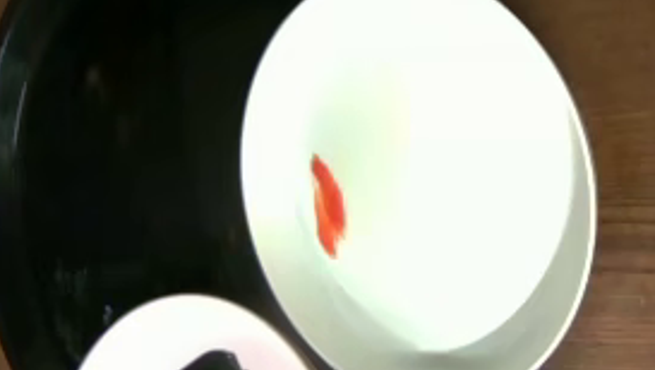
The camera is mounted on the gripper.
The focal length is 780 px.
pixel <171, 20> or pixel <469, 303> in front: Pixel <469, 303>
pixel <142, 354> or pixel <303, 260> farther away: Pixel <142, 354>
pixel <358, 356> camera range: 35.8 centimeters
